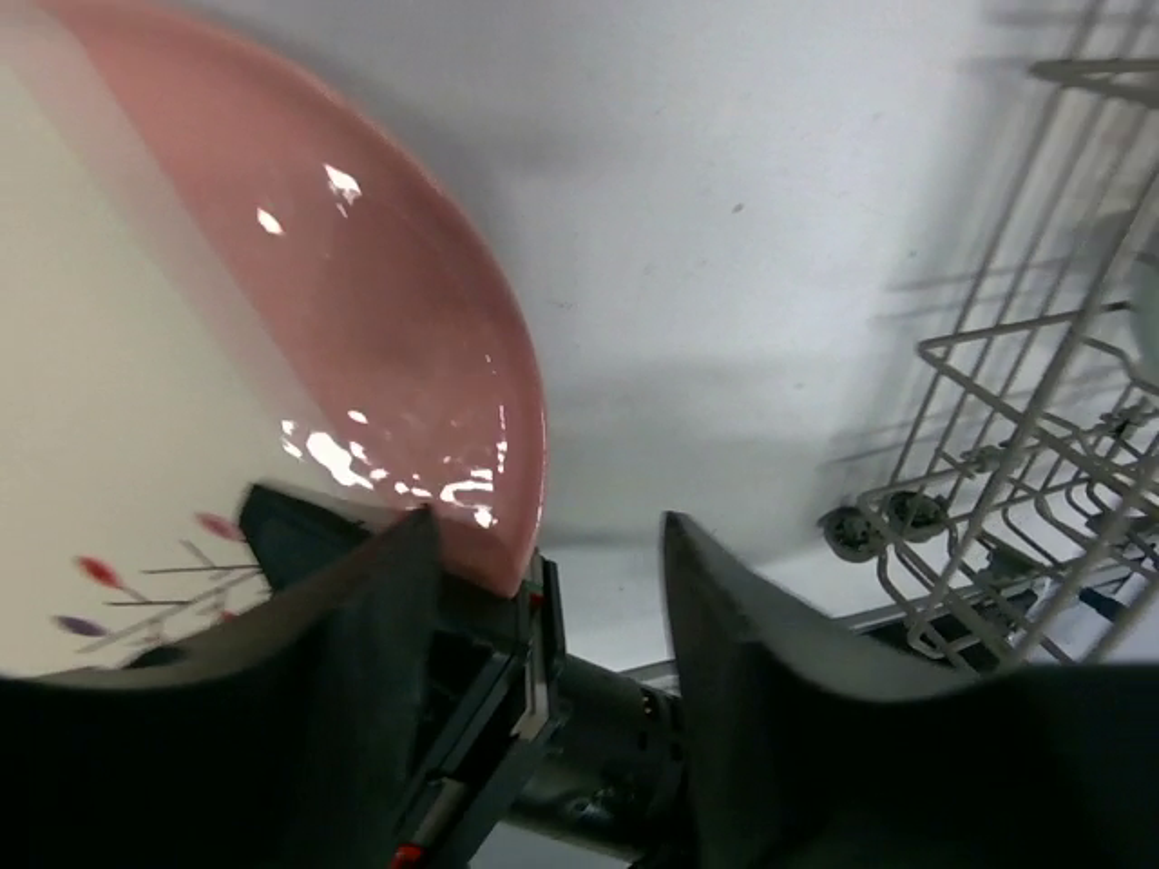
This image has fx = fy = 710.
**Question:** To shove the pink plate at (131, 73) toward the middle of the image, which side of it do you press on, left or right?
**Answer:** left

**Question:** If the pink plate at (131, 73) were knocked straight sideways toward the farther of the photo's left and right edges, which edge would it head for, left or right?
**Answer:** right

